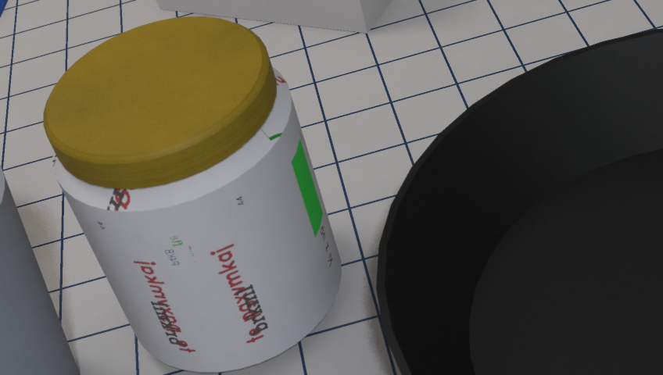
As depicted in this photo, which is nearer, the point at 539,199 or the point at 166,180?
the point at 166,180

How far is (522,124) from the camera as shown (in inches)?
18.08

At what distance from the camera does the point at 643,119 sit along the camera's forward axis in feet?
1.536

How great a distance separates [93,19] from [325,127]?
19.5cm

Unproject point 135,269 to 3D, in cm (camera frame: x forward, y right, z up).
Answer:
(39.7, -6.9, -2.9)

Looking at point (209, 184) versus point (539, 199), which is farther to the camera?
point (539, 199)

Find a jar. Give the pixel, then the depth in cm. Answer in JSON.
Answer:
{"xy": [195, 191], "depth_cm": 37.3}

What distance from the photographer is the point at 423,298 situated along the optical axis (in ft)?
1.332

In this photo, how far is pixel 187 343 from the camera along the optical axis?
420 millimetres

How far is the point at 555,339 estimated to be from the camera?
409 millimetres

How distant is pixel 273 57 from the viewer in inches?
23.22

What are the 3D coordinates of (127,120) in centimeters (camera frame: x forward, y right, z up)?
(37.9, -6.8, 2.2)

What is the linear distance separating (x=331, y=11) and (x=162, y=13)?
11.4 cm

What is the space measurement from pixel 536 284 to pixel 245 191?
12.3cm

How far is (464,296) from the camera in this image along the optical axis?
42.8 cm

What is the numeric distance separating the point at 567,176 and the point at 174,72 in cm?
17.2

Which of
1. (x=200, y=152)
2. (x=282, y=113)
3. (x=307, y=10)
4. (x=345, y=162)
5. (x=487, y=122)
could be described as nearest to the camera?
(x=200, y=152)

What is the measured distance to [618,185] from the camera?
460 mm
